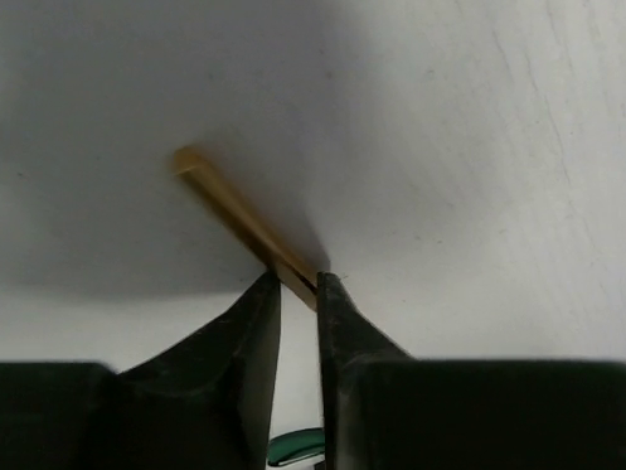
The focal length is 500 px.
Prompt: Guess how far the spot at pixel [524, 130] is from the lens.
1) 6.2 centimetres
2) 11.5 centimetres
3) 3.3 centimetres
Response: 2

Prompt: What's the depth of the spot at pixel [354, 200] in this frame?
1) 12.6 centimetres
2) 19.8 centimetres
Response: 1

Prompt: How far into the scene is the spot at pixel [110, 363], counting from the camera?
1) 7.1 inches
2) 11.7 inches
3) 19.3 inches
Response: 1

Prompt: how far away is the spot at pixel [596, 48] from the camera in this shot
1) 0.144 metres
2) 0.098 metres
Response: 2

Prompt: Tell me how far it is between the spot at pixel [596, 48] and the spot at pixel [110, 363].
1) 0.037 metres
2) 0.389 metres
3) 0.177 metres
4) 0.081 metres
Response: 3

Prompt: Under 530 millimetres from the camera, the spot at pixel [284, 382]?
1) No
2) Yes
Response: 2

